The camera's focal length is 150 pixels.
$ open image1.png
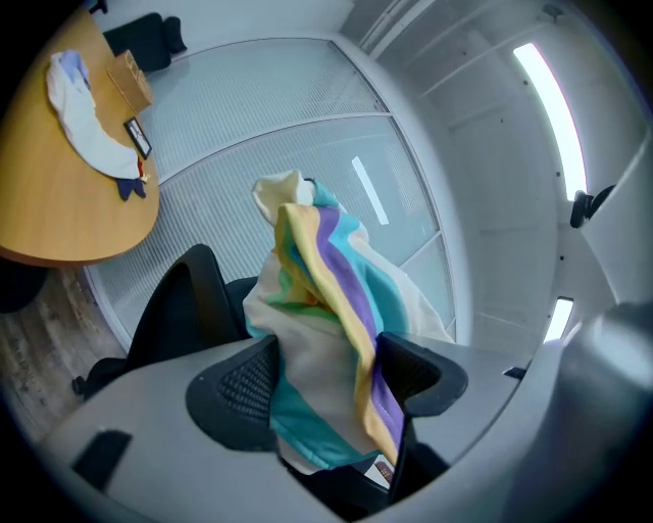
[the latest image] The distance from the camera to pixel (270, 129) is six hundred forty-seven millimetres.
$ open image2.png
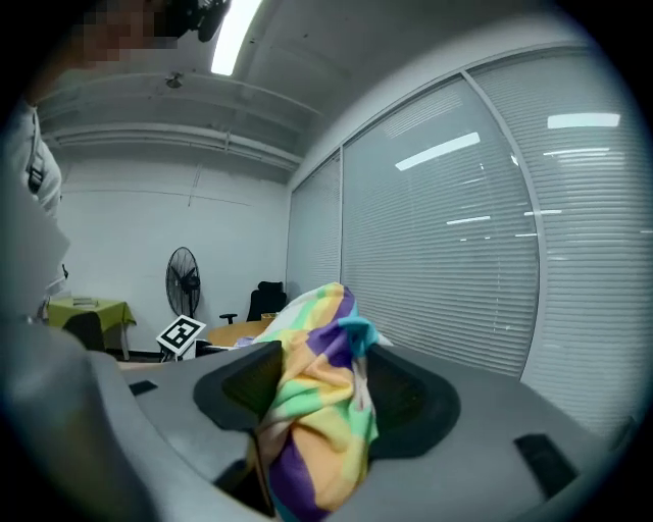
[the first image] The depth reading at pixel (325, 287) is seventy-four millimetres.
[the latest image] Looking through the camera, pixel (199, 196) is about one thousand five hundred eight millimetres away.
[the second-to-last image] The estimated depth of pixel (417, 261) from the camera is one thousand ninety-eight millimetres.
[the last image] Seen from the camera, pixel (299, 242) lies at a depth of one thousand seven hundred forty-one millimetres.
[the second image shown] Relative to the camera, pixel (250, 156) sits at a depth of one thousand five hundred seventy-one millimetres.
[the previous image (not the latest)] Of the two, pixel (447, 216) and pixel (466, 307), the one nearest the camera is pixel (447, 216).
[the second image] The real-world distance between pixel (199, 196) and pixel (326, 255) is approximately one thousand seven hundred seventy-four millimetres.
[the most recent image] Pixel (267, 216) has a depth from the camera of one thousand nine hundred eighty-four millimetres.
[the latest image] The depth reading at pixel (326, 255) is one thousand two hundred eighty-six millimetres.
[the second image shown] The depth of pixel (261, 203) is one thousand nine hundred forty-one millimetres.
